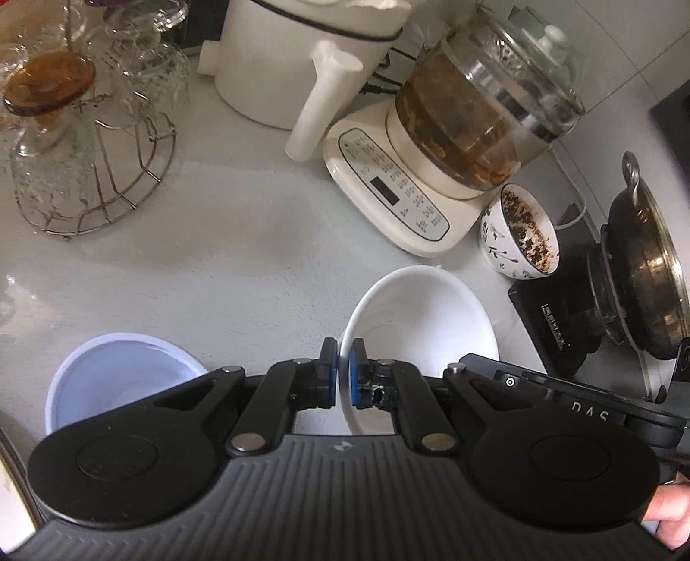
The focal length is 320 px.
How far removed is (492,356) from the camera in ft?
0.604

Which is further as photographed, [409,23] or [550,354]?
[409,23]

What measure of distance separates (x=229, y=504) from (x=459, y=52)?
0.309 metres

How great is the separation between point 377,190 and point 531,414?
24.6 cm

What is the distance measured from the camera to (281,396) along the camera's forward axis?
0.080 metres

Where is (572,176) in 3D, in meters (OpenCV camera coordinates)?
(0.570, -0.236, 0.636)

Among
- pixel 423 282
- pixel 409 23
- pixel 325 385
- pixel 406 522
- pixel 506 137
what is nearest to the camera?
pixel 406 522

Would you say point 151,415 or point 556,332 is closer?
point 151,415

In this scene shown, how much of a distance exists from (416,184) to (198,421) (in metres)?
0.295

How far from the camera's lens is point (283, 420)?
0.069 m

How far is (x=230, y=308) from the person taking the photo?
229 mm

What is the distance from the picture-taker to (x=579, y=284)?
0.445 metres

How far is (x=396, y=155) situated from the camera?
1.029 feet

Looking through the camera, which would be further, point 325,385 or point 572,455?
point 325,385

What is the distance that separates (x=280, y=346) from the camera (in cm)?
23.5

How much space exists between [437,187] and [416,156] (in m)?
0.038

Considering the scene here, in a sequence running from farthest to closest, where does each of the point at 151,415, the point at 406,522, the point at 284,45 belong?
the point at 284,45 → the point at 151,415 → the point at 406,522

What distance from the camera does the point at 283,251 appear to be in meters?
0.264

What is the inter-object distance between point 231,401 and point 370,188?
0.235m

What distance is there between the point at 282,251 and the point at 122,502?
0.776 feet

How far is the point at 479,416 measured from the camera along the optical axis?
6.7 cm

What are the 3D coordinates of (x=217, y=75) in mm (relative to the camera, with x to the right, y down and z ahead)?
(-132, -202, 271)

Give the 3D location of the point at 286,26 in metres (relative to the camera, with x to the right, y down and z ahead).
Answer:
(-0.045, -0.187, 0.193)
